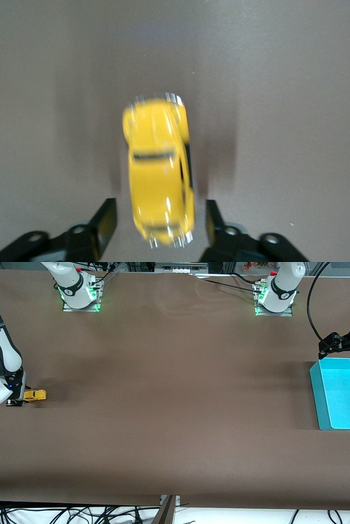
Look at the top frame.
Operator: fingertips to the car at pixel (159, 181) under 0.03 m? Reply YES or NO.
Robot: NO.
